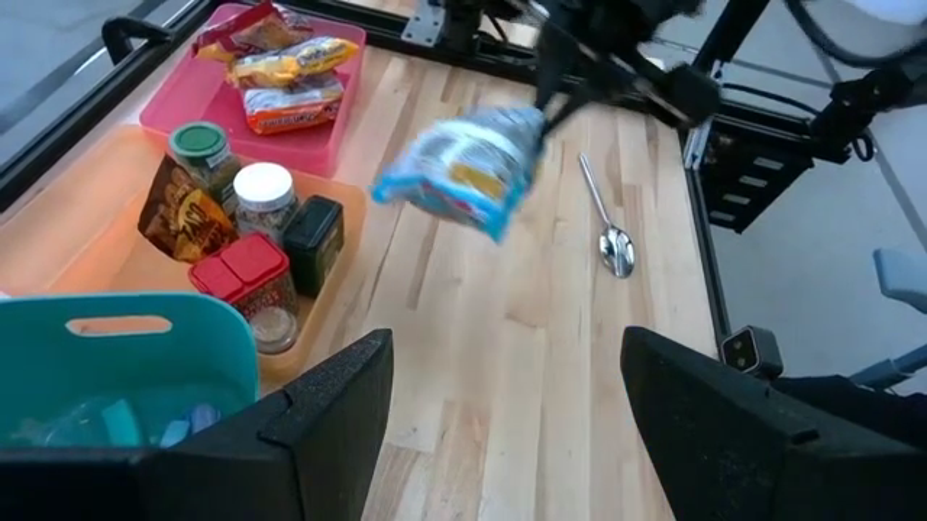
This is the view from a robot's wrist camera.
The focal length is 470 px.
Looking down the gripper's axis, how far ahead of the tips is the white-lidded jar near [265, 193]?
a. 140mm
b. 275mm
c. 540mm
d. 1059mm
b
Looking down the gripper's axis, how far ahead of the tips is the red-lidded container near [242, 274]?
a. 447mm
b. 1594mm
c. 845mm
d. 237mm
d
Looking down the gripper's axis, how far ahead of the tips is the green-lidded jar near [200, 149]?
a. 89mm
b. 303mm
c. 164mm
b
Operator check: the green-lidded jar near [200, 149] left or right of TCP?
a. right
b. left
b
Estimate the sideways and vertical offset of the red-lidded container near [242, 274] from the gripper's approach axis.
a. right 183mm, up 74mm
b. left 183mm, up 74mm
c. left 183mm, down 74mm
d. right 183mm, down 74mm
c
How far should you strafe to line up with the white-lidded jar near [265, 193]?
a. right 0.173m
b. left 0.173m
b
